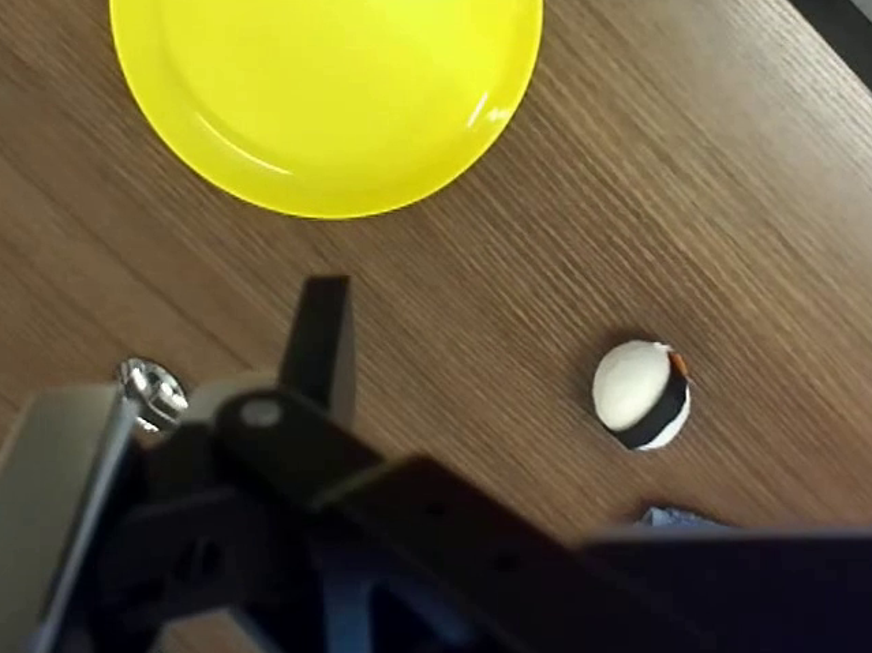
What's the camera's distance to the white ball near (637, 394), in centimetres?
45.1
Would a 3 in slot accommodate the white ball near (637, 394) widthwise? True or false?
True
